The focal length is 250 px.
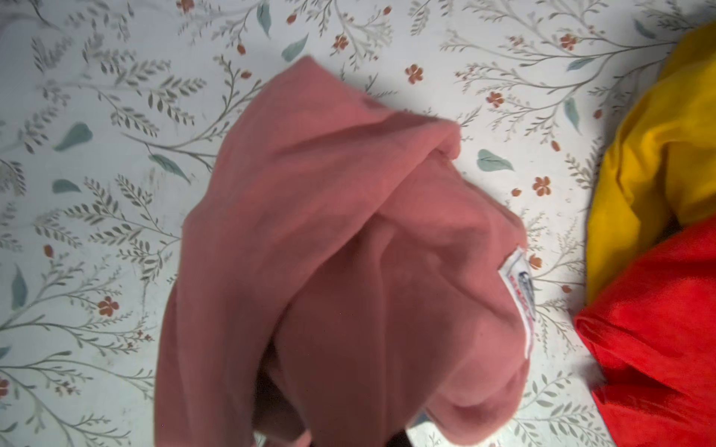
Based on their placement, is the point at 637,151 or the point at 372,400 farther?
the point at 637,151

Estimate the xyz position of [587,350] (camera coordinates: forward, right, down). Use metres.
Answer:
(0.198, 0.181, 0.094)

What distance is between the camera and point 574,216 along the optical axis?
0.692 feet

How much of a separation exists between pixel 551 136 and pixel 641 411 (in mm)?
197

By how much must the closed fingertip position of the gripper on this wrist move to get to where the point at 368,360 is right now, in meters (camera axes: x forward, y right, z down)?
(0.004, 0.005, -0.001)

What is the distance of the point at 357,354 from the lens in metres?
0.10

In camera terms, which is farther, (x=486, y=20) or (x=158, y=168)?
(x=486, y=20)

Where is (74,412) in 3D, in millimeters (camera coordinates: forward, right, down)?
(183, -207, 129)

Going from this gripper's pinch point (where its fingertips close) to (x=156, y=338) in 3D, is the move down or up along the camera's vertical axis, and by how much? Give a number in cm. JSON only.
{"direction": "down", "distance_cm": 3.1}

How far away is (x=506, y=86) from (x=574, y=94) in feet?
0.20

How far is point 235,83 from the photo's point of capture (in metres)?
0.22

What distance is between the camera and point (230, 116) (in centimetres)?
21.3

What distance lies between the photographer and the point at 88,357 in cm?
18.7

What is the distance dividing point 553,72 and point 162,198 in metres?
0.35

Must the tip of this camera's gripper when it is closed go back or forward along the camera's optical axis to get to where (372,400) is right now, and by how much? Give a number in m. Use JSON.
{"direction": "back", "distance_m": 0.022}

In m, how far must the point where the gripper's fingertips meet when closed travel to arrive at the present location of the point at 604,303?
0.20

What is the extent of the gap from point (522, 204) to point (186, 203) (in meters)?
0.28

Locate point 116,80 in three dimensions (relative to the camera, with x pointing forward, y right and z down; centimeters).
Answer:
(21.4, -20.6, -11.4)

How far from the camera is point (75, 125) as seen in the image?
0.21m

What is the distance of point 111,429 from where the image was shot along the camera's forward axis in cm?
18.2

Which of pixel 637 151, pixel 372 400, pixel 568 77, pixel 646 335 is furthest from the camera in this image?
pixel 568 77

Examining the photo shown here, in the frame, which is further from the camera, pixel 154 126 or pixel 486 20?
pixel 486 20

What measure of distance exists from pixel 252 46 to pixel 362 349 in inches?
9.70

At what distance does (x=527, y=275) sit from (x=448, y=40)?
198 mm

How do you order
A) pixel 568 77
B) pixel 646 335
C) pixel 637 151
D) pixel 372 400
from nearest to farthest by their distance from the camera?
pixel 372 400, pixel 646 335, pixel 637 151, pixel 568 77

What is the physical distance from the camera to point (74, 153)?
0.21 metres

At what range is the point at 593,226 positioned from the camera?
0.671 ft
